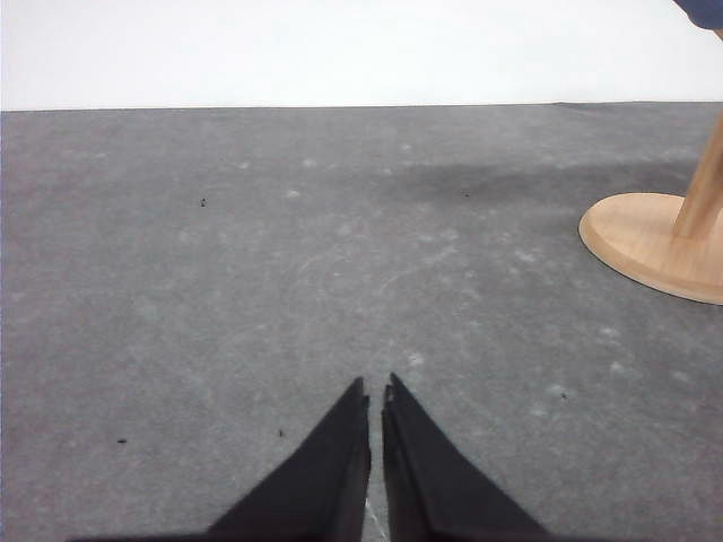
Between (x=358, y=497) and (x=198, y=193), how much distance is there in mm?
411

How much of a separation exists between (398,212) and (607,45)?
18.79 inches

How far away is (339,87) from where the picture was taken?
2.261 feet

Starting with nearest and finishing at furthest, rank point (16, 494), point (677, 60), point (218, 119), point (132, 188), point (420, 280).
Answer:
point (16, 494) → point (420, 280) → point (132, 188) → point (218, 119) → point (677, 60)

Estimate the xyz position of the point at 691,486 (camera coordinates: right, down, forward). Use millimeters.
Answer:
(141, 97, 230)

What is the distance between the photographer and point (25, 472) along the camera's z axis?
22.5 cm

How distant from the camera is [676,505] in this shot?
22.2 centimetres

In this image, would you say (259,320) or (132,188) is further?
(132,188)

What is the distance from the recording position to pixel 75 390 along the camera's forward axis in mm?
265

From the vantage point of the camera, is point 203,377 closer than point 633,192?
Yes

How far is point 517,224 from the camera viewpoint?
0.434 meters

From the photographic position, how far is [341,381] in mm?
276

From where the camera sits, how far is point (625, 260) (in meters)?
0.374

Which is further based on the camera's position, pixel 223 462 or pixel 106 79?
pixel 106 79

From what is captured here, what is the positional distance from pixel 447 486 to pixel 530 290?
0.289m

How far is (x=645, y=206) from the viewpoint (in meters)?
0.443

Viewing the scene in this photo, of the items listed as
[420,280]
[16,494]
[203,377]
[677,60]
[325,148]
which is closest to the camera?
[16,494]

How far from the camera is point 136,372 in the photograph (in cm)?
27.8

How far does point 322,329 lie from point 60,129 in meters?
0.470

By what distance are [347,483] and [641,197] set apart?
1.501 feet

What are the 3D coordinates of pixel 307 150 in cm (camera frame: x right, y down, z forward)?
(-7.4, -13.0, 56.0)

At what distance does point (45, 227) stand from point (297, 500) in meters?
0.414

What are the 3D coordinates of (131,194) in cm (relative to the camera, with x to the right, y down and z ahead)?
(-21.6, -6.7, 45.6)
